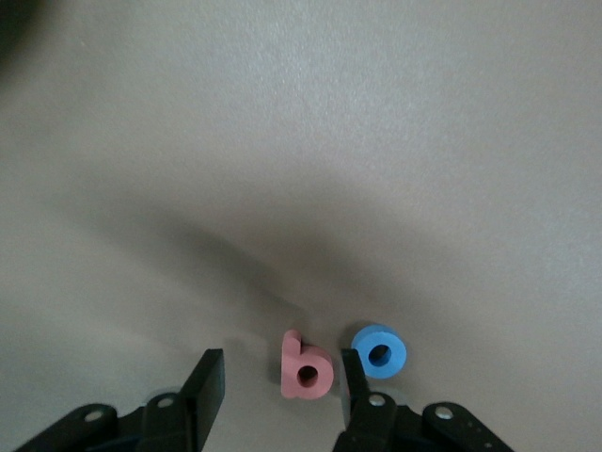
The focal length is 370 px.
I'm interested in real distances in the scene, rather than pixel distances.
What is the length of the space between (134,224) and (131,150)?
0.033 meters

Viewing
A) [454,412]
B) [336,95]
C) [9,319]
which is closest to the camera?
[454,412]

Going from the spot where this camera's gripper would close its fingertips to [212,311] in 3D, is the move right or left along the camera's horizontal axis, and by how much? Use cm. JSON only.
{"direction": "left", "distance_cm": 3.3}

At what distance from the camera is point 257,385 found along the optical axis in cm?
18.2

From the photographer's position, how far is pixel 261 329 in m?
0.175

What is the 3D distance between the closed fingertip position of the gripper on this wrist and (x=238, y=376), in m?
0.029

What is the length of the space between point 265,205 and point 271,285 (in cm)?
3.8

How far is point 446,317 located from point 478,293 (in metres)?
0.019

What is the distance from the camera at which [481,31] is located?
0.486 feet

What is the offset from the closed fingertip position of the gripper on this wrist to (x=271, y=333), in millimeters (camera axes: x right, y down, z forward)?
(-5, -12, 11)

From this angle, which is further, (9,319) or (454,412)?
(9,319)

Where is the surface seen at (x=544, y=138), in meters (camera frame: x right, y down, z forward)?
(0.105, -0.040, 0.157)

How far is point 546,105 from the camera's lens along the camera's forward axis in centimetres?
15.4

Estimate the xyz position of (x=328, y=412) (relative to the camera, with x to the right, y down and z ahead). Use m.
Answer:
(0.013, 0.093, 0.185)

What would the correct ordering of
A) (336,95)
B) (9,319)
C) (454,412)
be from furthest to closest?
(9,319)
(336,95)
(454,412)

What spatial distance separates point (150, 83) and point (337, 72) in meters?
0.078

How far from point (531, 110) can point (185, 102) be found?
5.82 inches

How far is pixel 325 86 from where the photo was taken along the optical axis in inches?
6.01

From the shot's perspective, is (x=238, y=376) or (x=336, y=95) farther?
(x=238, y=376)

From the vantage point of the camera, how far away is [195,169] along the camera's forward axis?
0.523 ft

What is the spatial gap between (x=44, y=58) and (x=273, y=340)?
157mm

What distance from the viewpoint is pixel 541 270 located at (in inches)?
6.68

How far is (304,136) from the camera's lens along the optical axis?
157 millimetres

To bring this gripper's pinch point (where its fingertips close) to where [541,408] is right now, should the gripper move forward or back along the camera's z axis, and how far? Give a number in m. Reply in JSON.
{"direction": "forward", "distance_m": 0.021}

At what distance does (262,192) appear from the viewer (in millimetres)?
162

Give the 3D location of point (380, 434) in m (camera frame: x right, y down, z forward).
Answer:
(0.020, 0.052, 0.093)
